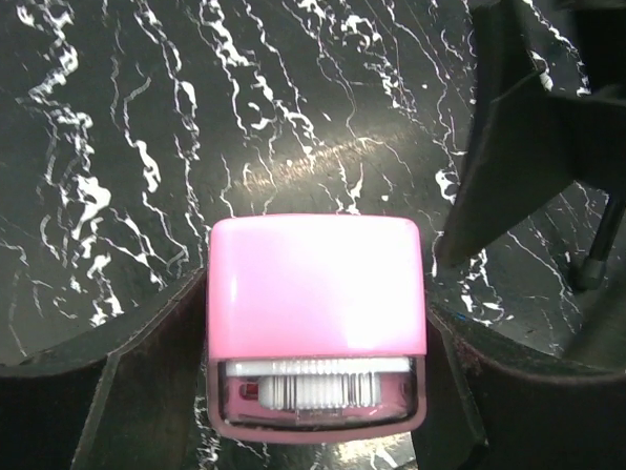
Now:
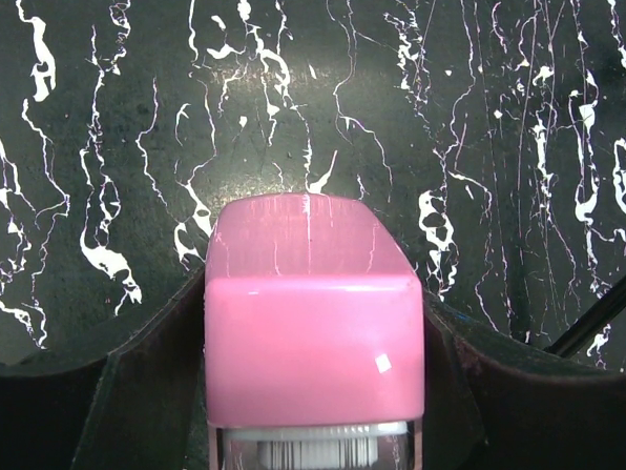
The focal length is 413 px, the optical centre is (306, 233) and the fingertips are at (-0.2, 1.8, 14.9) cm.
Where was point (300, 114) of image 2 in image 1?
[328, 146]
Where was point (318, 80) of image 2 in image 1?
[333, 120]
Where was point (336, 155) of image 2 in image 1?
[362, 165]
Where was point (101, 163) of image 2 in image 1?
[201, 219]
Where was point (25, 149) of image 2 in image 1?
[151, 224]
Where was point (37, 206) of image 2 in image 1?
[167, 259]
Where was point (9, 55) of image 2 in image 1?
[128, 168]
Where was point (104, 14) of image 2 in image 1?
[179, 125]
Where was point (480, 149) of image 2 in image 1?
[469, 129]
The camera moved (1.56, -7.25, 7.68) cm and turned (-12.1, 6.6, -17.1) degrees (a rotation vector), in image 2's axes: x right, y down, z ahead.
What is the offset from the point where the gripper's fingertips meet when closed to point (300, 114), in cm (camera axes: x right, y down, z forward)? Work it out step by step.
Match in image 1: (328, 146)
Lens distortion: small
Without the rotation = (328, 146) rotated by (12.1, -6.6, 17.1) degrees = (321, 55)
Parallax in y = 55 - 114 = -59 px
Pixels from centre = 55 - 233 = -178 px
Depth = (focal length * move down - pixels from centre * move ahead) / parallax = (413 * (-7.25) - (-178) * 7.68) / (-59) = (-2994.25 - (-1367.04)) / (-59) = -1627.21 / (-59) = 27.6 cm
Right of the camera = (x - centre x) * depth / focal length = (300 - 306) * 27.6 / 413 = -0.4 cm
Down from the camera = (y - centre y) * depth / focal length = (114 - 233) * 27.6 / 413 = -8.0 cm
Offset = (right, down, depth) - fingertips = (-0.4, -8.0, 27.6) - (-0.2, 1.8, 14.9) = (-0.2, -9.8, 12.7) cm
Between the fingers? no
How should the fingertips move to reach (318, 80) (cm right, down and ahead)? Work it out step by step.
Match in image 1: (333, 120)
Lens distortion: small
Without the rotation = (333, 120) rotated by (12.1, -6.6, 17.1) degrees = (334, 28)
Parallax in y = 28 - 80 = -52 px
Pixels from centre = 28 - 233 = -205 px
Depth = (focal length * move down - pixels from centre * move ahead) / parallax = (413 * (-7.25) - (-205) * 7.68) / (-52) = (-2994.25 - (-1574.4)) / (-52) = -1419.85 / (-52) = 27.3 cm
Right of the camera = (x - centre x) * depth / focal length = (318 - 306) * 27.3 / 413 = 0.8 cm
Down from the camera = (y - centre y) * depth / focal length = (80 - 233) * 27.3 / 413 = -10.1 cm
Offset = (right, down, depth) - fingertips = (0.8, -10.1, 27.3) - (-0.2, 1.8, 14.9) = (1.0, -11.9, 12.4) cm
Between the fingers? no
